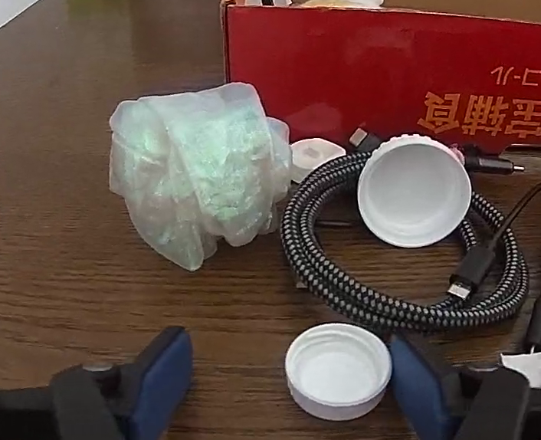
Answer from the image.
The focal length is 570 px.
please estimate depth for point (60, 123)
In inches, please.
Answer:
Depth: 11.9 inches.
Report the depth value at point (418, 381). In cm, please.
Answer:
11.9 centimetres.
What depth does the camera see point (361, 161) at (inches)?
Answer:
Estimated at 8.6 inches.
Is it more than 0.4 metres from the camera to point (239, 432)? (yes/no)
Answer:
no
